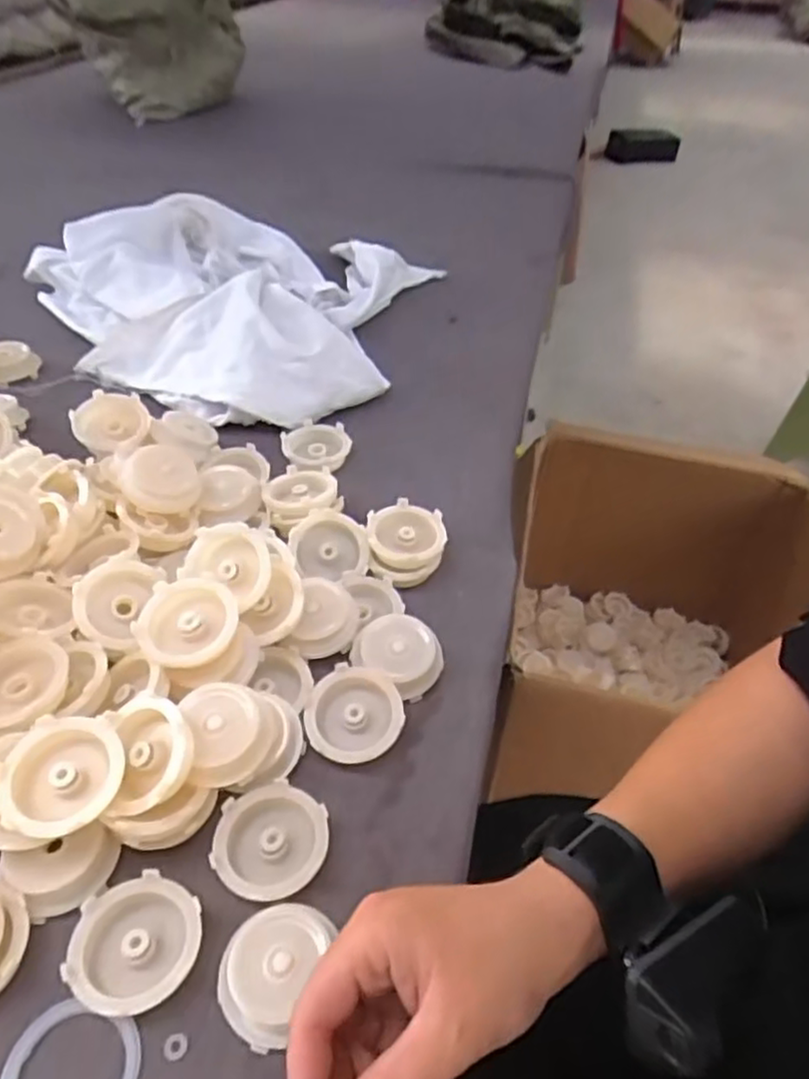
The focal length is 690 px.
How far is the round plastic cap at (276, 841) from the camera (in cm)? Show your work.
Endpoints: (271, 782), (270, 903)
Real span ≈ 5.9 cm
Span in the image = √((271 - 270)² + (903 - 782)²) = 121 px
Depth = focal length × real span / span in the image = 690 × 5.9 / 121 = 33.6 cm
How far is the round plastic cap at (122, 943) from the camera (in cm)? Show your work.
Endpoints: (144, 870), (143, 1013)
Real span ≈ 6.3 cm
Span in the image = √((144 - 143)² + (1013 - 870)²) = 143 px
Depth = focal length × real span / span in the image = 690 × 6.3 / 143 = 30.4 cm
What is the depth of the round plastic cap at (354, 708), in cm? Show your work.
Endpoints: (303, 714), (405, 715)
Real span ≈ 5.7 cm
Span in the image = √((405 - 303)² + (715 - 714)²) = 102 px
Depth = focal length × real span / span in the image = 690 × 5.7 / 102 = 38.6 cm
